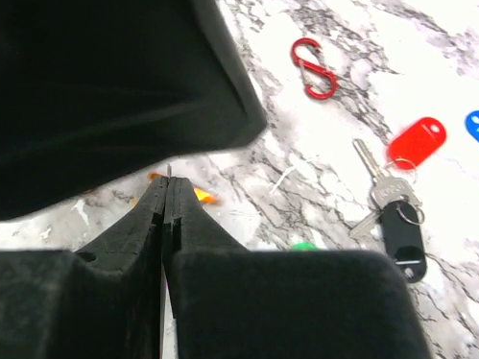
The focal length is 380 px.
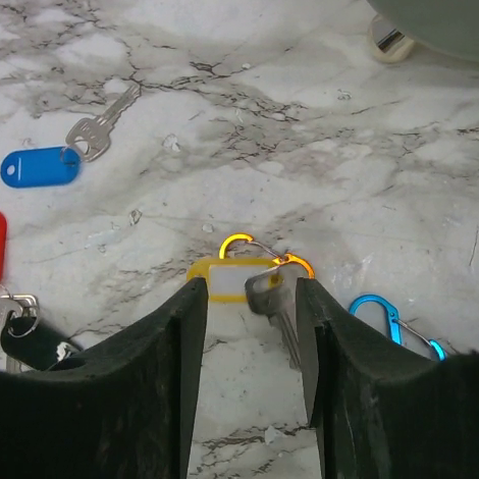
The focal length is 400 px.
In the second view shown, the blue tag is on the left.
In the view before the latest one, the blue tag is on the right.
